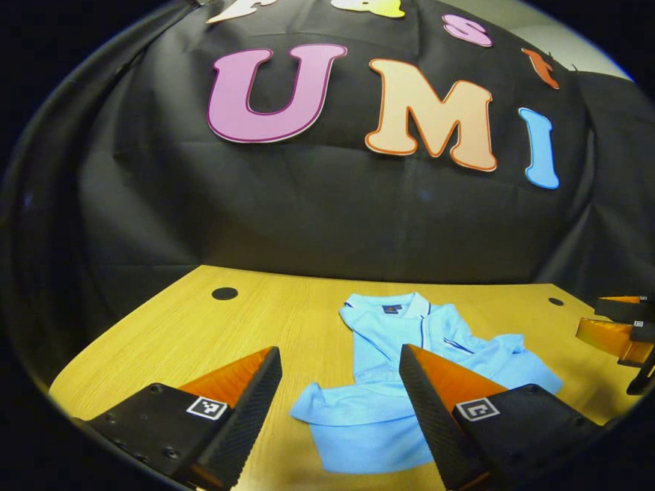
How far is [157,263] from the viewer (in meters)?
0.52

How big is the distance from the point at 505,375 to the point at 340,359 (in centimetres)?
25.1

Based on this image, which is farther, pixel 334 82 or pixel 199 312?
pixel 334 82

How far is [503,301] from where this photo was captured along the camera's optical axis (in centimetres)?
46.4

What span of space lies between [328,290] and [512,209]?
20.96 inches

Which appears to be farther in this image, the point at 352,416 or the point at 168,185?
the point at 168,185

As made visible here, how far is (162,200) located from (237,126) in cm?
27.5

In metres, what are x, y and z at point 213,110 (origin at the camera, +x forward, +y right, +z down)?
(0.429, -0.272, -0.357)

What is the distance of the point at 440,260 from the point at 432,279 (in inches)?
2.40

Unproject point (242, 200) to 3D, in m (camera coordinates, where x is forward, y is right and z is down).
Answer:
(0.513, -0.193, -0.117)

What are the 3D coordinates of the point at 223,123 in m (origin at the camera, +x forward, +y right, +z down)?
(0.445, -0.242, -0.314)

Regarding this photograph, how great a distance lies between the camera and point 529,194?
1.539 feet

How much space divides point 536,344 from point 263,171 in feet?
2.28

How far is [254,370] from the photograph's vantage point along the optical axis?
0.348ft

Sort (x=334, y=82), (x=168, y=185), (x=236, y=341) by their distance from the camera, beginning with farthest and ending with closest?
1. (x=168, y=185)
2. (x=334, y=82)
3. (x=236, y=341)

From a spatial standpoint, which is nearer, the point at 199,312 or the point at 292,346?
the point at 292,346

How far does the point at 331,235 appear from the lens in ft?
1.77

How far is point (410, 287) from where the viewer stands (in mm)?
551

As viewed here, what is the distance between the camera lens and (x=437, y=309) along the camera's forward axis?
0.43m

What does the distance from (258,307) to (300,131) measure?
0.41 m

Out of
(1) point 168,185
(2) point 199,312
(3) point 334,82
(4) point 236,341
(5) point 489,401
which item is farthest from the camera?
(1) point 168,185

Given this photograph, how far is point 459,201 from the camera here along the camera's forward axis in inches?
19.57

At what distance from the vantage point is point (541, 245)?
0.50 metres
